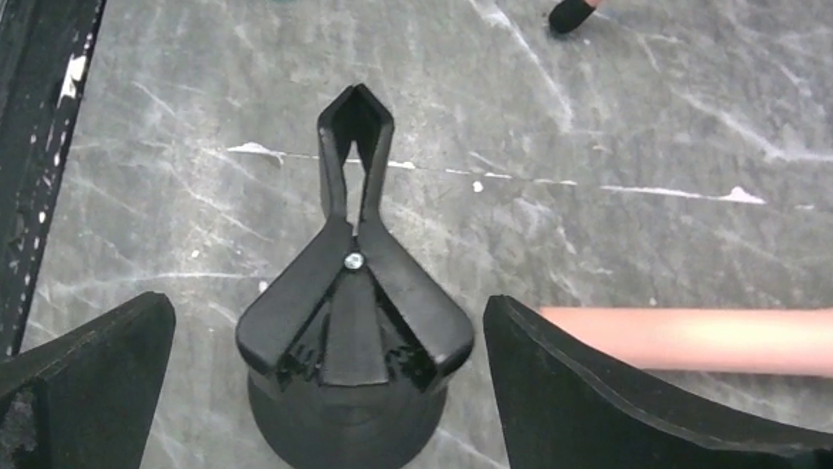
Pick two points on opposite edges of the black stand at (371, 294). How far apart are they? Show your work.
Physical span ≈ 4.2 cm
Edges: (291, 263), (472, 334)
Span in the image = √((472 − 291)² + (334 − 263)²) = 194 px
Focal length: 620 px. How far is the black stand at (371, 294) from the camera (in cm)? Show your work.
Distance from the camera = focal length × physical span ÷ span in the image = 620 × 4.2 ÷ 194 = 13.4 cm
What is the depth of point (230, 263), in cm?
36.5
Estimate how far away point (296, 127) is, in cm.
38.8
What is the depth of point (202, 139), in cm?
38.6
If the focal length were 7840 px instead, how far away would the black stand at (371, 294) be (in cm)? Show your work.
Distance from the camera = focal length × physical span ÷ span in the image = 7840 × 4.2 ÷ 194 = 169.7 cm
